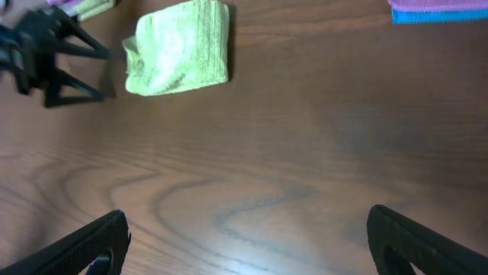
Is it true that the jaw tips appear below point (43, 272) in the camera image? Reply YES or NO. NO.
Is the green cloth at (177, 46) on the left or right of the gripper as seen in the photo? That's left.
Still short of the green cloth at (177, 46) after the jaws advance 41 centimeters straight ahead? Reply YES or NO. NO
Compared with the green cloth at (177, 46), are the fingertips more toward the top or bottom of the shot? The fingertips are nearer the bottom of the shot than the green cloth at (177, 46).
